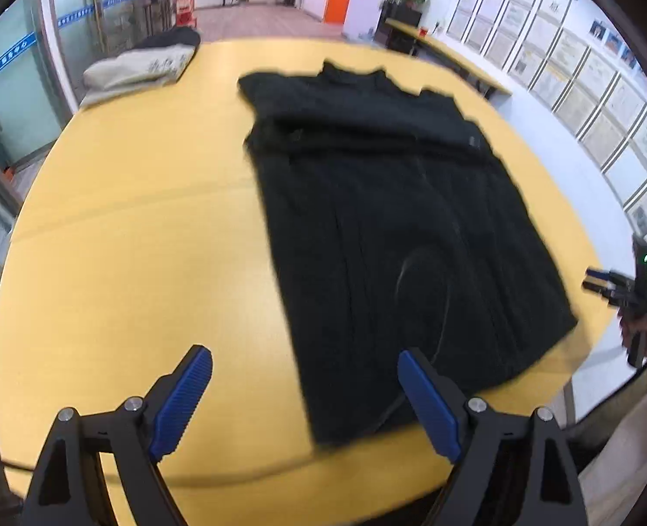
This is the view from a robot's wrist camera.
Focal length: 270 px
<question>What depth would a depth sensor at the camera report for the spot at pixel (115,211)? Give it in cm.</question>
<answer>roughly 26.3 centimetres</answer>
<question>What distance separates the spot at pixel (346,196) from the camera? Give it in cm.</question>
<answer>roughly 32.2 centimetres</answer>
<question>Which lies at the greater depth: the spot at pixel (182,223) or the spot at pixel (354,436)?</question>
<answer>the spot at pixel (182,223)</answer>
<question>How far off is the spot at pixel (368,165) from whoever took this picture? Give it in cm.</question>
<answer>roughly 36.4 centimetres</answer>
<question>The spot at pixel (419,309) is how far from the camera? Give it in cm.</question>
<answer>roughly 26.6 centimetres</answer>
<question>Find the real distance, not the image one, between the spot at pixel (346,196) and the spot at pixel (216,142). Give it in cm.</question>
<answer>roughly 21.2 centimetres</answer>
